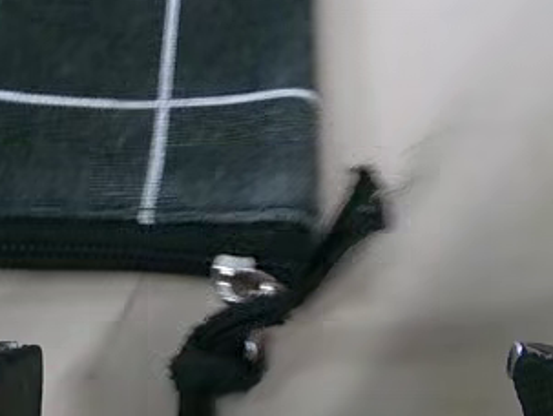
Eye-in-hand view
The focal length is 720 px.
(1) Estimate the camera's range to pixel (x=106, y=139). (in millimeters) Roughly is fine.
Solution: About 128 mm.
(2) Estimate the camera's range to pixel (x=466, y=316). (in millimeters) Roughly is fine.
Solution: About 118 mm.
(3) Estimate the camera's range to pixel (x=30, y=6). (in millimeters) Roughly is fine.
Solution: About 144 mm.
(4) Estimate the camera's range to pixel (x=431, y=84). (in millimeters) Roughly is fine.
Solution: About 145 mm.
(5) Estimate the camera's range to pixel (x=291, y=411). (in millimeters) Roughly is fine.
Solution: About 110 mm.
(6) Estimate the camera's range to pixel (x=515, y=50). (in millimeters) Roughly is fine.
Solution: About 151 mm.
(7) Pixel (x=106, y=139) to pixel (x=431, y=84), how far (millimeters)? Roughly is fine.
Solution: About 63 mm.
(8) I need to know: is pixel (x=229, y=188) over 69 mm from the camera?
Solution: Yep.
